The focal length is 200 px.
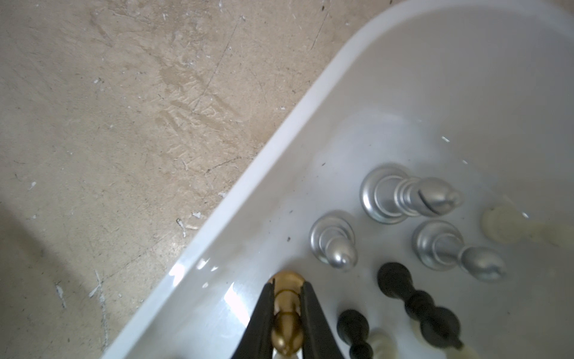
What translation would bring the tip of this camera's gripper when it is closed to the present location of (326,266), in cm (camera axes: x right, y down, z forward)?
(2.4, -0.3, 2.4)

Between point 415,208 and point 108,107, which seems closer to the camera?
point 415,208

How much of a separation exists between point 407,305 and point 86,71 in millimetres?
230

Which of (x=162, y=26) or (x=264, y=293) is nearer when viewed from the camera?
(x=264, y=293)

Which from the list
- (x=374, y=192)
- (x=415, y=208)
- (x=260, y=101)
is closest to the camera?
(x=415, y=208)

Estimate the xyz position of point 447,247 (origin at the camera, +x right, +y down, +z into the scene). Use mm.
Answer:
(81, 32, 100)

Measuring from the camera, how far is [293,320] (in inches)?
2.95

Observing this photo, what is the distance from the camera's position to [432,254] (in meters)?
0.106

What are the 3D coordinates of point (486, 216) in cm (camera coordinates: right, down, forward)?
(11.4, 2.0, 11.4)

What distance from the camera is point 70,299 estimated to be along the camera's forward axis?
0.129 m

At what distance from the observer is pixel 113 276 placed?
0.422 feet

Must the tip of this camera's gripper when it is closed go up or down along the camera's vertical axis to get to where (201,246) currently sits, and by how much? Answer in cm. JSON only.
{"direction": "up", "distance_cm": 3.2}

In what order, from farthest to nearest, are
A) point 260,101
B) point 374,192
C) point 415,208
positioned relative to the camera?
1. point 260,101
2. point 374,192
3. point 415,208

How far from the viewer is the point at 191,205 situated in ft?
0.422

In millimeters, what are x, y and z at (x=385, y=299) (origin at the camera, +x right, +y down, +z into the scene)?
(58, 65, 116)

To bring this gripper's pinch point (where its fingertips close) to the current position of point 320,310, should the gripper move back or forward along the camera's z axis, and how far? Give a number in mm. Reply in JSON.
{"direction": "back", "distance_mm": 18}

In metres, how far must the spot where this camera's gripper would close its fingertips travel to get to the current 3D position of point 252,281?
0.033

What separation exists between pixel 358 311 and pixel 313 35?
15.9 centimetres

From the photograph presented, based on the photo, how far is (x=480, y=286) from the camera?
0.114m

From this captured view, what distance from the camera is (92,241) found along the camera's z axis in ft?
0.429

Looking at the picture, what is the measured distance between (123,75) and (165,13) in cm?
4.9

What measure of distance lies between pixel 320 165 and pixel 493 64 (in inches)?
3.12

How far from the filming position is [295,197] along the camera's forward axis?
0.400 ft

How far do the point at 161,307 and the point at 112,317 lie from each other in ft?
0.358

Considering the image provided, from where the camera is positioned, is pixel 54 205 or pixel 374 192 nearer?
pixel 374 192

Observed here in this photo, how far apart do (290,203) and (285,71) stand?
0.079 metres

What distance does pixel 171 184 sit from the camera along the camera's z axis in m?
0.130
